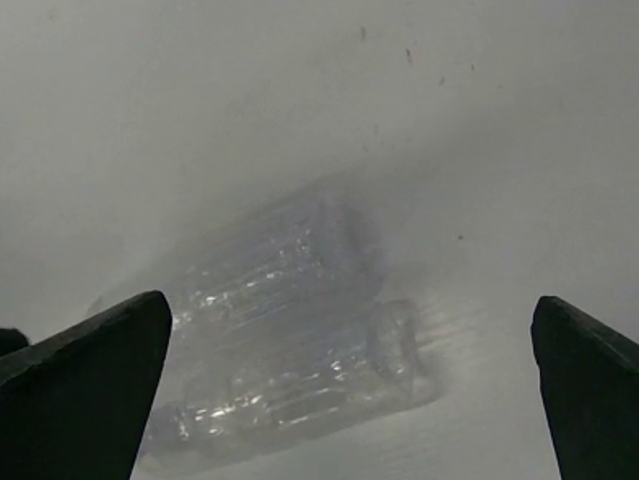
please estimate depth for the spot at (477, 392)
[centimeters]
around 35.3 cm

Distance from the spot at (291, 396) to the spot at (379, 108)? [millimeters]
around 187 mm

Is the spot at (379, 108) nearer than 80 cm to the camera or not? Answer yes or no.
yes

